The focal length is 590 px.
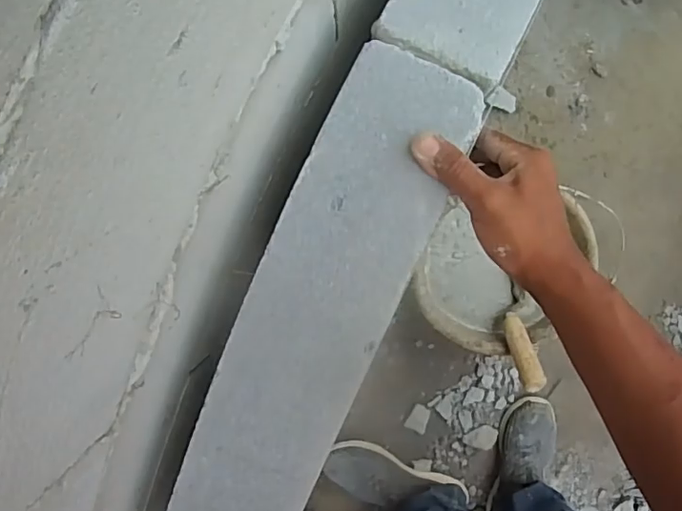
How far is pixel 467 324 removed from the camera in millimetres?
901

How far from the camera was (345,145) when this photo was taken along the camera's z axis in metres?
0.404

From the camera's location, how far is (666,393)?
30.5cm

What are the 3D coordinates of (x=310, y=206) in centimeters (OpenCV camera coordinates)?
(-2.2, -3.4, 40.4)

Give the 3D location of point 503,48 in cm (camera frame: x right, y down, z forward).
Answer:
(11.4, -15.4, 39.8)

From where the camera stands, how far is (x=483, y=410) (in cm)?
104.1

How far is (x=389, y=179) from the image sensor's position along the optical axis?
1.323 ft

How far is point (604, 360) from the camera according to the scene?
13.48 inches

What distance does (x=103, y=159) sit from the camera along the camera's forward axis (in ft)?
0.578

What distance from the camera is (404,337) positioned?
3.400 ft

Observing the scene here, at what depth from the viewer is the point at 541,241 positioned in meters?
0.371

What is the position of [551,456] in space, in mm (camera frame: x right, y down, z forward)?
(399, 380, 1016)
